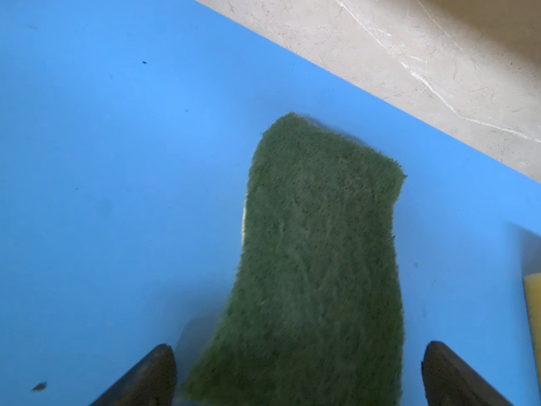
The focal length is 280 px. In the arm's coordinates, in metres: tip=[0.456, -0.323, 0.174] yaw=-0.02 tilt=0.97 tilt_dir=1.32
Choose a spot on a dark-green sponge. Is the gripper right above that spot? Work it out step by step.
Dark-green sponge: pixel (301, 361)
Spot straight below the gripper: (297, 365)
Error right in the picture ≈ 0.001 m
Error up in the picture ≈ 0.001 m
Picture right, in the arm's axes = (cos(yaw), sin(yaw)) = (cos(-0.02), sin(-0.02)) = (1.000, -0.020)
Picture up, in the arm's axes = (-sin(yaw), cos(yaw)) = (0.020, 1.000)
Move = error right * picture right + error up * picture up = 0.001 * (1.000, -0.020) + 0.001 * (0.020, 1.000) = (0.001, 0.001) m
Goal = tip + move = (0.456, -0.323) + (0.001, 0.001) = (0.457, -0.322) m
Distance to move = sqrt(0.001^2 + 0.001^2) = 0.001 m
Lined up (within 0.02 m)? 0.001 < 0.02, so yes
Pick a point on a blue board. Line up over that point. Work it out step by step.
Blue board: pixel (76, 156)
Spot straight below the gripper: (297, 365)
Error right in the picture ≈ -0.089 m
Error up in the picture ≈ 0.073 m
Picture right, in the arm's axes = (cos(yaw), sin(yaw)) = (cos(-0.02), sin(-0.02)) = (1.000, -0.020)
Picture up, in the arm's axes = (-sin(yaw), cos(yaw)) = (0.020, 1.000)
Move = error right * picture right + error up * picture up = -0.089 * (1.000, -0.020) + 0.073 * (0.020, 1.000) = (-0.088, 0.075) m
Goal = tip + move = (0.456, -0.323) + (-0.088, 0.075) = (0.368, -0.248) m
Distance to move = sqrt((-0.088)^2 + 0.075^2) = 0.116 m
Already lined up (within 0.02 m)? 0.116 >= 0.02, so no
